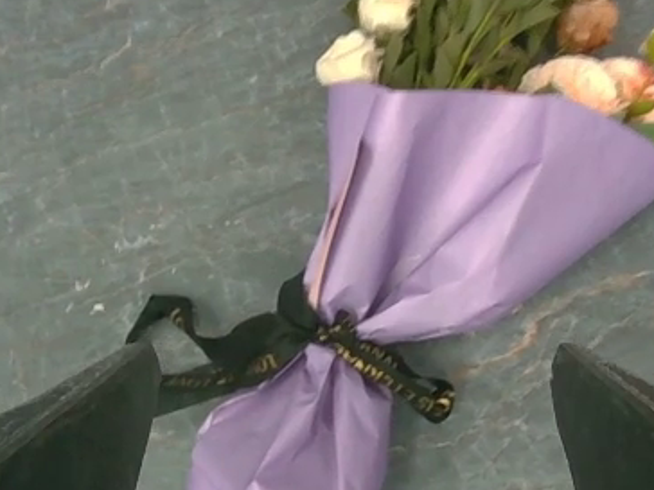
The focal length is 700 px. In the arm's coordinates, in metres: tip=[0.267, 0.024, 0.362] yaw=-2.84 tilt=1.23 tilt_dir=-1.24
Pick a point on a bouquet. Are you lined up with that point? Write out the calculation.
Bouquet: pixel (494, 151)
Where the gripper would land, going straight down: (405, 476)
Offset right in the image ≈ 0.065 m
Offset up in the image ≈ 0.184 m
Image right, in the arm's axes = (cos(yaw), sin(yaw)) = (cos(-2.84), sin(-2.84)) = (-0.955, -0.297)
Image up, in the arm's axes = (-sin(yaw), cos(yaw)) = (0.297, -0.955)
Move = offset right × image right + offset up × image up = 0.065 × (-0.955, -0.297) + 0.184 × (0.297, -0.955) = (-0.007, -0.195) m
New position = tip + move = (0.267, 0.024) + (-0.007, -0.195) = (0.260, -0.171) m
Length of the move = √((-0.007)² + (-0.195)²) = 0.195 m
Lined up (within 0.02 m)? 0.195 ≥ 0.02, so no
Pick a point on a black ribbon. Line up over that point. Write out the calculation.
Black ribbon: pixel (263, 341)
Where the gripper would land, going straight down: (405, 476)
Offset right in the image ≈ -0.085 m
Offset up in the image ≈ 0.079 m
Image right, in the arm's axes = (cos(yaw), sin(yaw)) = (cos(-2.84), sin(-2.84)) = (-0.955, -0.297)
Image up, in the arm's axes = (-sin(yaw), cos(yaw)) = (0.297, -0.955)
Move = offset right × image right + offset up × image up = -0.085 × (-0.955, -0.297) + 0.079 × (0.297, -0.955) = (0.105, -0.050) m
New position = tip + move = (0.267, 0.024) + (0.105, -0.050) = (0.372, -0.026) m
Length of the move = √(0.105² + (-0.050)²) = 0.116 m
Lined up already (within 0.02 m)? 0.116 ≥ 0.02, so no
